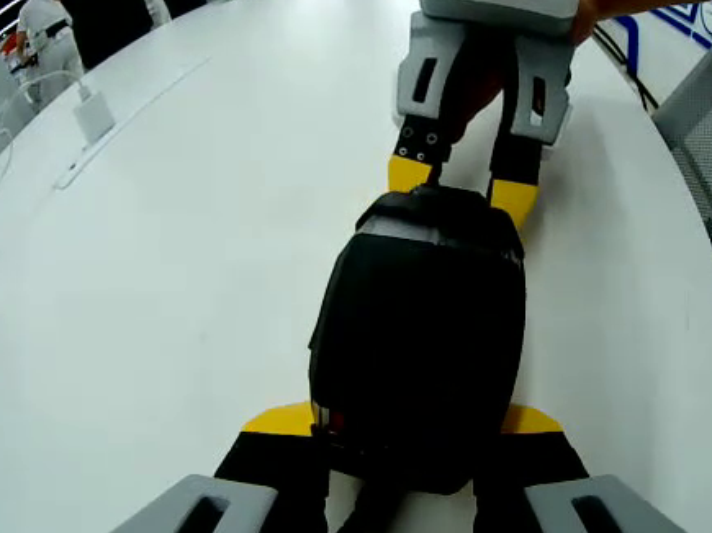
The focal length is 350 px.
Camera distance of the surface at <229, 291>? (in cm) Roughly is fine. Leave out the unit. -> 17
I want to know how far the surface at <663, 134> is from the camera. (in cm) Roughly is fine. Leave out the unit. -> 23
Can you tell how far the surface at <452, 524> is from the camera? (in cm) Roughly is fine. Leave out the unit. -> 10
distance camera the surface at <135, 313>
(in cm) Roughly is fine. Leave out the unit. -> 17
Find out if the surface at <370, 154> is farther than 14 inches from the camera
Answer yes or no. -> no
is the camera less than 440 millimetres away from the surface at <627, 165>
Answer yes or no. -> yes
